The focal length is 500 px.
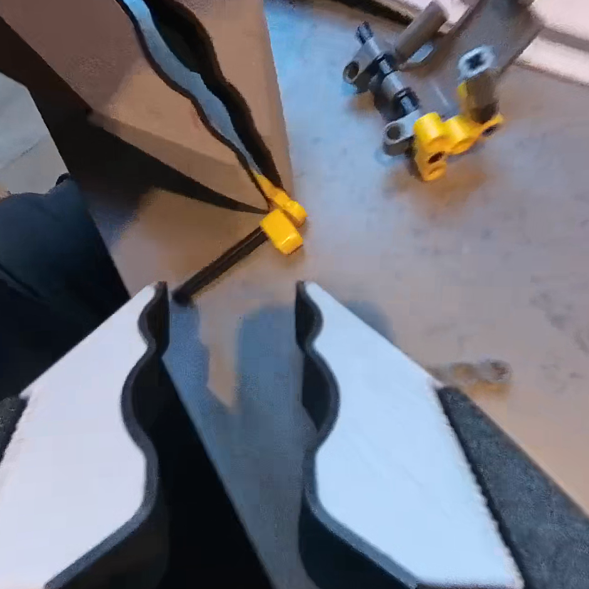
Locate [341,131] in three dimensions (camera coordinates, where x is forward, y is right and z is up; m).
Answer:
(0.185, 0.014, 0.056)

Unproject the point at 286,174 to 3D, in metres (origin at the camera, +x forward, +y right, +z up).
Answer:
(0.171, -0.005, 0.038)

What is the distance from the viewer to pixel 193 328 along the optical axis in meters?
0.172

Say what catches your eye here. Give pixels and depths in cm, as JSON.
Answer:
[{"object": "yellow connector", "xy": [283, 237], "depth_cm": 16.7}, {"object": "black axle", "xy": [188, 287], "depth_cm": 17.3}]

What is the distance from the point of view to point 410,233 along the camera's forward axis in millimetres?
169

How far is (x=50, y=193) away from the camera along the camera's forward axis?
0.351m

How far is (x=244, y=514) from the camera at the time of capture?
0.149 m

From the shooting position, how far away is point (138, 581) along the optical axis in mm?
67

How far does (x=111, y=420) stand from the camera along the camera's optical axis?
0.083 metres

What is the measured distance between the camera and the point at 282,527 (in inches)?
5.75

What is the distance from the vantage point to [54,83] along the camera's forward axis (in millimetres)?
131
